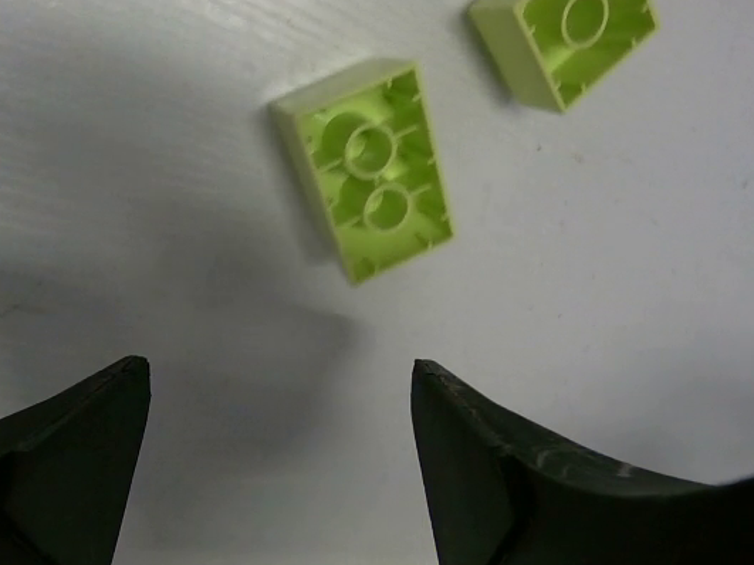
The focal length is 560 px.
How much left-right adjustment before the fingers are lined up with the green lego at 558,22? Round it.
right by 7 centimeters
Ignoring left-right and up-down, how far ahead of the fingers along the gripper's axis is the green lego at 558,22? Round it.
around 6 centimeters
